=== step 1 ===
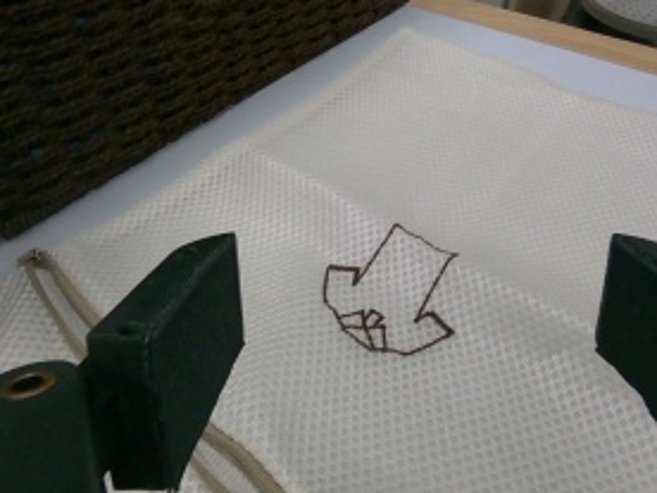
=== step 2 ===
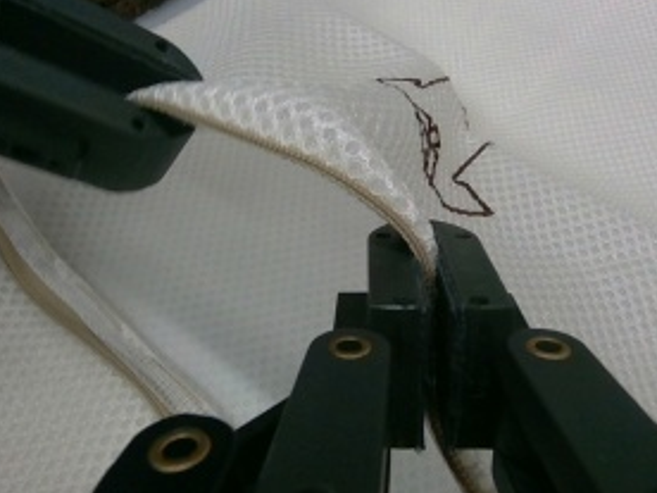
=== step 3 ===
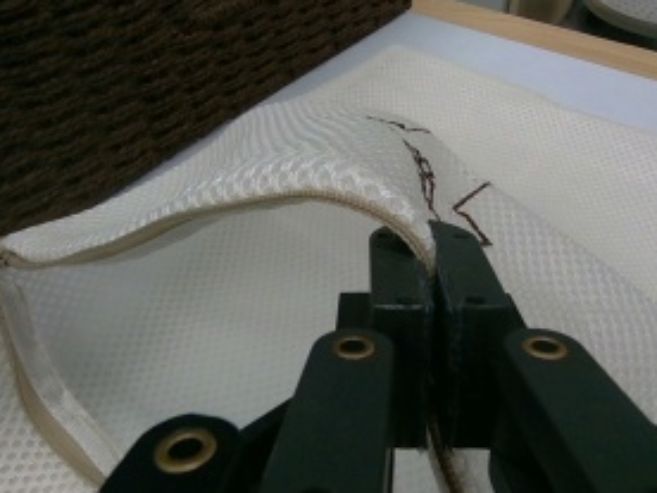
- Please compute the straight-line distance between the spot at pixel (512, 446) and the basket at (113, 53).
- 257 mm
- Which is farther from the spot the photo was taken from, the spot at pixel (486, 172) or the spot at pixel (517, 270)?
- The spot at pixel (486, 172)
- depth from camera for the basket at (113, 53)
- 256 mm
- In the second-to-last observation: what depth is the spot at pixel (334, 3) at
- 259 mm
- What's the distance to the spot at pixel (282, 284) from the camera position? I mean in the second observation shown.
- 172 mm
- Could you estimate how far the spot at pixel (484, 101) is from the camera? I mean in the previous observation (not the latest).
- 219 mm
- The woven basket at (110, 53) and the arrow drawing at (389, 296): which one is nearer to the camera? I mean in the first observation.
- The arrow drawing
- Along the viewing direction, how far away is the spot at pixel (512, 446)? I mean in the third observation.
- 69 mm
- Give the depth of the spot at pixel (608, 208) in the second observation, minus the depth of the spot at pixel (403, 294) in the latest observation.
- 96 mm
